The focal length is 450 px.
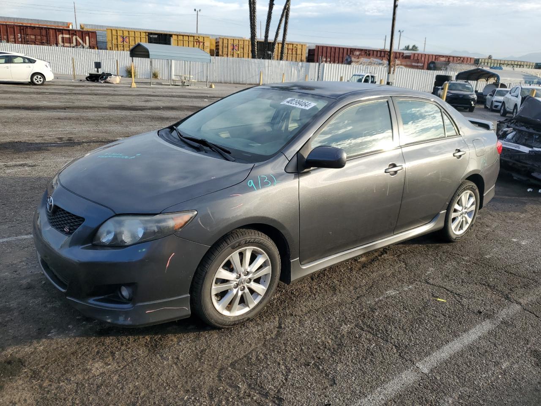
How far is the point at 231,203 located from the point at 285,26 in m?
40.7

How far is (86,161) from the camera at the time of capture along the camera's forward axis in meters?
3.48

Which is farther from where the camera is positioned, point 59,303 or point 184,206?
point 59,303

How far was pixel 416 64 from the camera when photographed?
49938mm

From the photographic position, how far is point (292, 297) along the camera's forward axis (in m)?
3.63

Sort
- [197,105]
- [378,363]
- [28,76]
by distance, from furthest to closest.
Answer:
[28,76], [197,105], [378,363]

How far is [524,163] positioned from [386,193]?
499 centimetres

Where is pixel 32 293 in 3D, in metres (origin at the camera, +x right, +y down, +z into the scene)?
(-1.78, 0.68, 3.36)

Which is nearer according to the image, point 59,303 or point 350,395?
point 350,395

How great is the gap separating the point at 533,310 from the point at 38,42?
1636 inches

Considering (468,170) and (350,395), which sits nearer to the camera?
(350,395)

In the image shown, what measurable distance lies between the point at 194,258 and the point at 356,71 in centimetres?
4091

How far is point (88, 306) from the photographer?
2.72m

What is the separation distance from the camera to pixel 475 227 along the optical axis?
557 centimetres

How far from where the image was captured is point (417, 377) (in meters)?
2.78

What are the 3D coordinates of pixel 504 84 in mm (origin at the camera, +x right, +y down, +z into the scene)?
(16398, -8280, 31484)

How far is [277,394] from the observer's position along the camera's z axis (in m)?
2.54

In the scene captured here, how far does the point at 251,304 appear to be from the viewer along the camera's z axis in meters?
3.18

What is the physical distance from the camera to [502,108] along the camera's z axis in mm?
23750

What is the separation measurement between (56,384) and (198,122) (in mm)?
2540

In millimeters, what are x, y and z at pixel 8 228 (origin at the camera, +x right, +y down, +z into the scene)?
(-2632, 257, 4508)

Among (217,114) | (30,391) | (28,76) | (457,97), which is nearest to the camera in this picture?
(30,391)

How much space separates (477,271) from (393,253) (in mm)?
804
